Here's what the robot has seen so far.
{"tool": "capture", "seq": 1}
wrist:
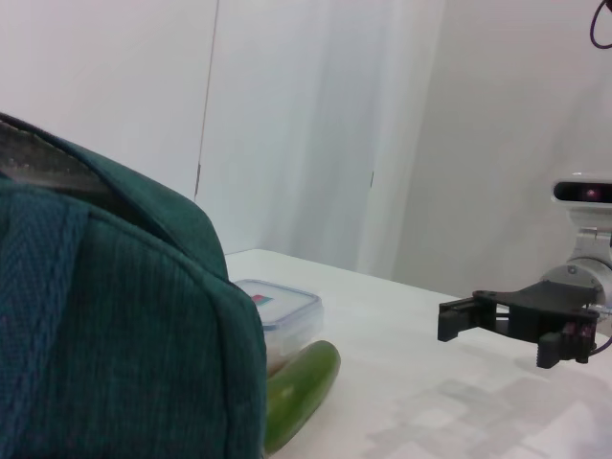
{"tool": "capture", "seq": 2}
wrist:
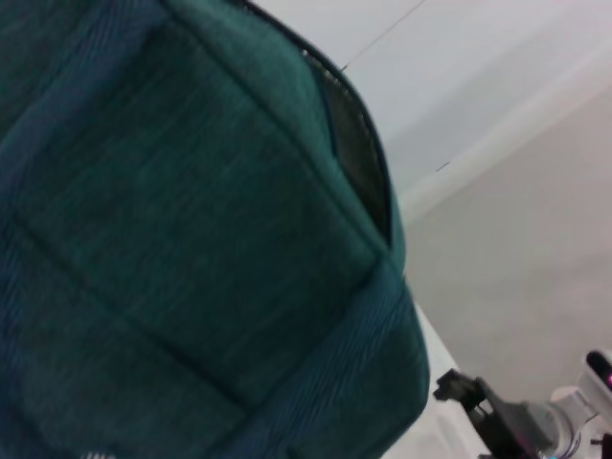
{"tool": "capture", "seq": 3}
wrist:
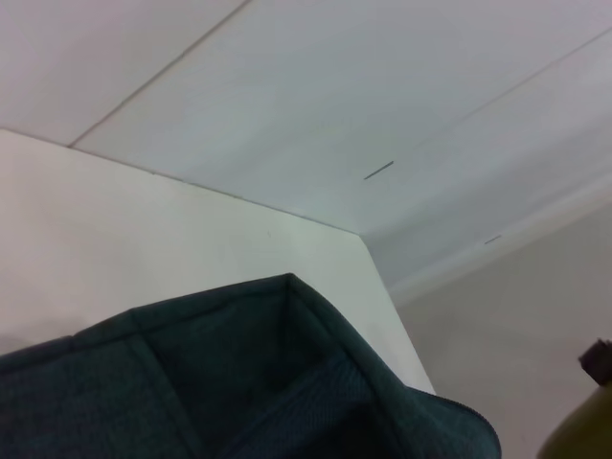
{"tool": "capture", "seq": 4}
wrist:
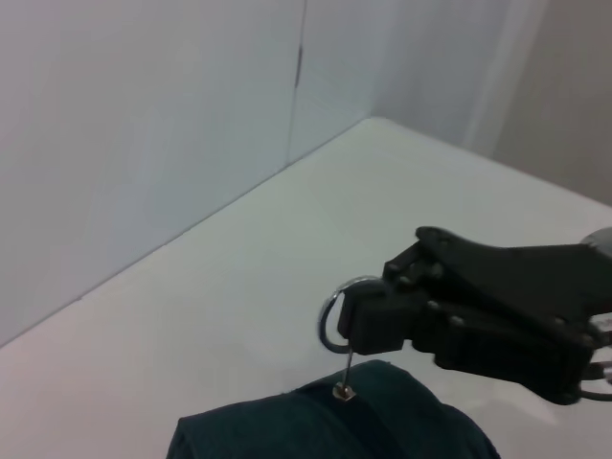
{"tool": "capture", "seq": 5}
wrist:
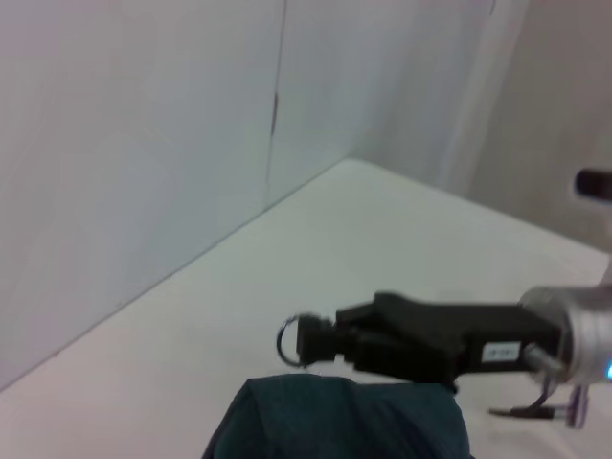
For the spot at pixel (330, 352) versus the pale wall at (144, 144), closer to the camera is the spot at pixel (330, 352).
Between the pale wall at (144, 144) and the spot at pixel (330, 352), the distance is 9 in.
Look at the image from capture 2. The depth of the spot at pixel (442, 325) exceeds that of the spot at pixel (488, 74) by 23 in.
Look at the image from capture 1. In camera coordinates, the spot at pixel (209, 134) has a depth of 31 in.
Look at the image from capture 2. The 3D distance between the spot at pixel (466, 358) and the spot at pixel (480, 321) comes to 4 in.
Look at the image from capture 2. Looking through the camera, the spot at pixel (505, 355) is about 63 in away.
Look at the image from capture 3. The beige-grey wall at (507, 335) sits 59 in from the camera.
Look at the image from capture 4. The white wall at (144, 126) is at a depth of 18 in.
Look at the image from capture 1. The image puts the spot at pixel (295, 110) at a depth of 39 in.
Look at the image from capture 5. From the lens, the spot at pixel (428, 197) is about 31 in away.
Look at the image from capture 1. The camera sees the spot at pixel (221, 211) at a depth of 34 in.
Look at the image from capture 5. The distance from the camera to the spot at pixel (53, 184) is 16 in.
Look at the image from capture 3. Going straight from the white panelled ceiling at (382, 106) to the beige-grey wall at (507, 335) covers 43 in.
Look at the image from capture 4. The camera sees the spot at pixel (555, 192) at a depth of 29 in.
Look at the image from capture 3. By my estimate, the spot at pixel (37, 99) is 16 in from the camera.
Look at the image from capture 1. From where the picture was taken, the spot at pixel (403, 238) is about 64 in away.
